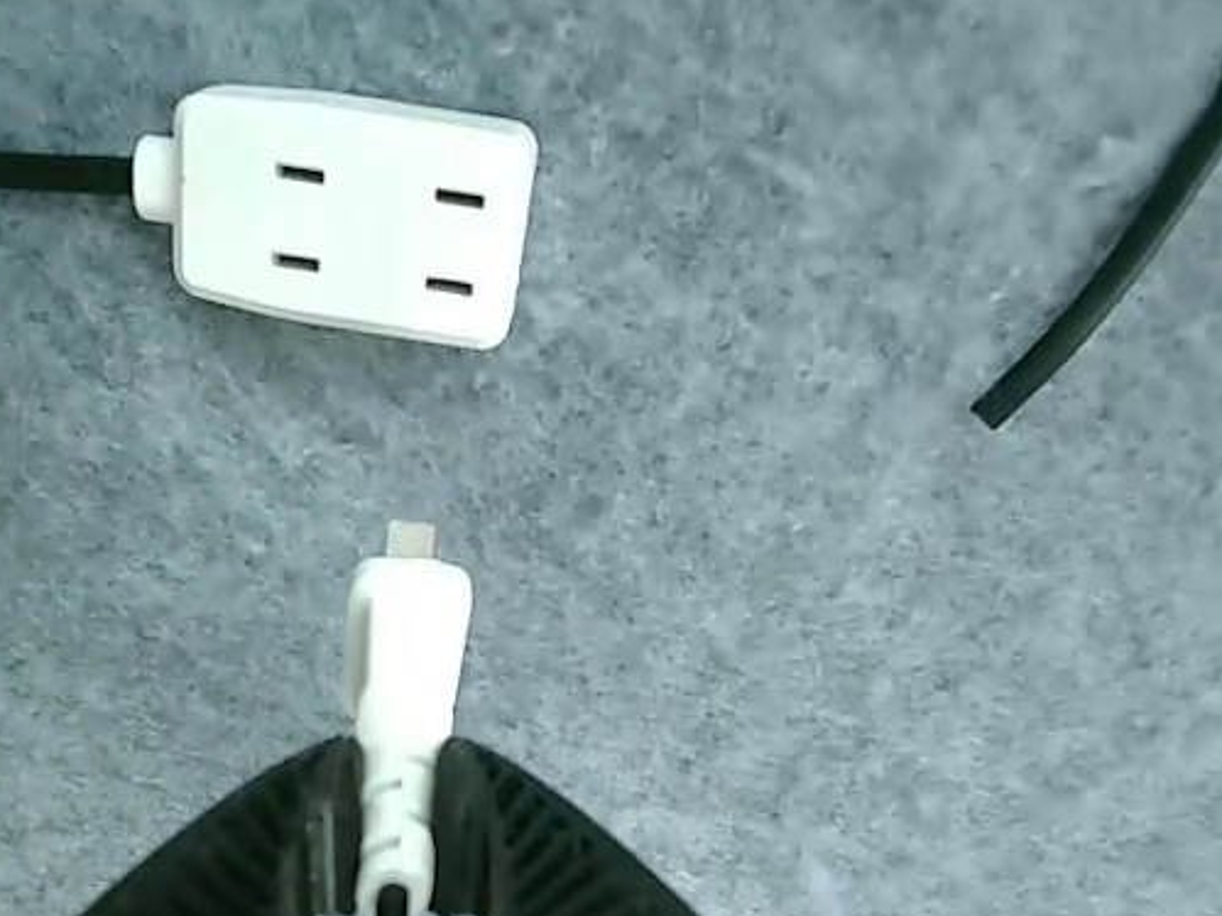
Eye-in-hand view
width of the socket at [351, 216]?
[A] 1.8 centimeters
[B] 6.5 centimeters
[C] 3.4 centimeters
C
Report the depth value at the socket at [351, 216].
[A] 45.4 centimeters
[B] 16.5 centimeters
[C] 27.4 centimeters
B
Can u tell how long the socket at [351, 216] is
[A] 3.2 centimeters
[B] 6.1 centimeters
B
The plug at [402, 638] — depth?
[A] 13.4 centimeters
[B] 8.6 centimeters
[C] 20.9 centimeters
A
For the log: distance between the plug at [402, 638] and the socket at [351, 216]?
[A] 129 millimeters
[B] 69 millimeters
B
